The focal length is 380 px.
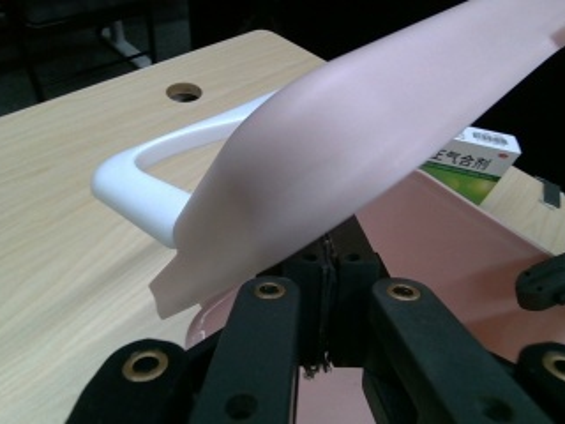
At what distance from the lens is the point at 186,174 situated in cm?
43.4

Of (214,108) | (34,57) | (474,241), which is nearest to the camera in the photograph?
(474,241)

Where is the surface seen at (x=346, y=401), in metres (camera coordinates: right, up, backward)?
(0.050, -0.147, -0.296)

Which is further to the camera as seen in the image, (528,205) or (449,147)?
(528,205)

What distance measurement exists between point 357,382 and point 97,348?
0.207 metres

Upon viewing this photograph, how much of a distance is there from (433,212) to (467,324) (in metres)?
0.108

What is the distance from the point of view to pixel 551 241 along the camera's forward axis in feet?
1.454

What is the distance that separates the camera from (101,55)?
68.31 inches

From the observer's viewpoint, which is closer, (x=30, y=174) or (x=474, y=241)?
(x=474, y=241)

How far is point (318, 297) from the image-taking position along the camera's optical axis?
0.274 feet

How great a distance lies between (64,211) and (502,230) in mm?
386

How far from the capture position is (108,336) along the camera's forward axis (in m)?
0.305

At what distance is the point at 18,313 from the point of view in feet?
1.003

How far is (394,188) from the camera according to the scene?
311 millimetres

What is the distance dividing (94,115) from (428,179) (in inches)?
16.05

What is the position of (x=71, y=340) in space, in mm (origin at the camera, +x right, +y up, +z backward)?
(-166, -101, -299)

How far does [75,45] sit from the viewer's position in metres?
1.761

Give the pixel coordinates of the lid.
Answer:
[364, 151]
